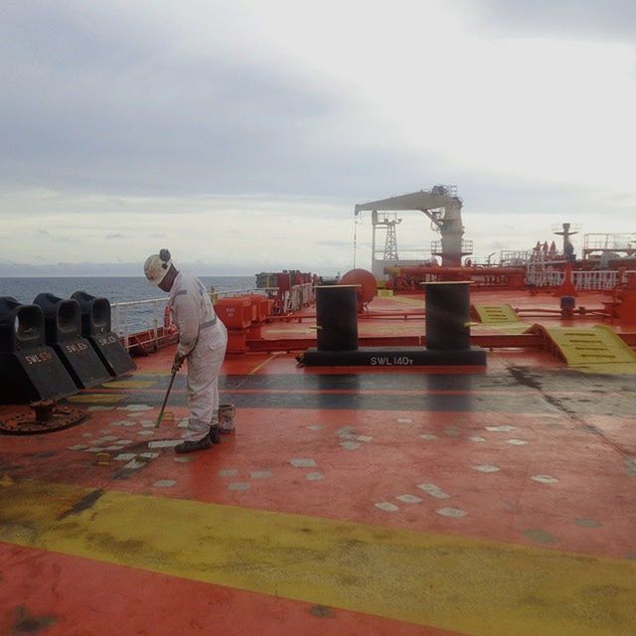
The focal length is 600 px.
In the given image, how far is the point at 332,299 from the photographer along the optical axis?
9797 mm

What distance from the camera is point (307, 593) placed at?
9.48ft

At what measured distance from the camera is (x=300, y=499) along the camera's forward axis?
4.11m

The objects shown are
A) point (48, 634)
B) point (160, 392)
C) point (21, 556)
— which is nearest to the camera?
point (48, 634)

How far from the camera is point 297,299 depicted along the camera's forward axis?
2106 cm

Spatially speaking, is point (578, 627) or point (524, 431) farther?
point (524, 431)

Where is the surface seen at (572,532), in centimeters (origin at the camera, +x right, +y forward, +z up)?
(150, 356, -126)

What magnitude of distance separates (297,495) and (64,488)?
5.61 feet

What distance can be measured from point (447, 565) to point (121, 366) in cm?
736

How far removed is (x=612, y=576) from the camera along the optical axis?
303 cm

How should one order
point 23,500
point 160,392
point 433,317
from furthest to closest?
point 433,317 → point 160,392 → point 23,500

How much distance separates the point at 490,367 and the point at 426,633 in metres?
7.42

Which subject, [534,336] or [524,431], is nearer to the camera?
[524,431]

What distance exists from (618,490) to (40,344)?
665cm

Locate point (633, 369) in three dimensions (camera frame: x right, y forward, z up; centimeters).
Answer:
(488, 934, -79)

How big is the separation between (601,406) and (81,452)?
551 cm

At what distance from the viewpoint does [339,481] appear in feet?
14.6

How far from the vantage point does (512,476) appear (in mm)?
4535

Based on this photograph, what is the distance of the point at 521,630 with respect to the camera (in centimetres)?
261

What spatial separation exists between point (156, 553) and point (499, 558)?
6.10 feet

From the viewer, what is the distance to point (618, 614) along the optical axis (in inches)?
107

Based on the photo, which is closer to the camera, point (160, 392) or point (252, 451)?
point (252, 451)

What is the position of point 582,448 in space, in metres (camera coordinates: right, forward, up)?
(2.29, 5.23, -1.13)
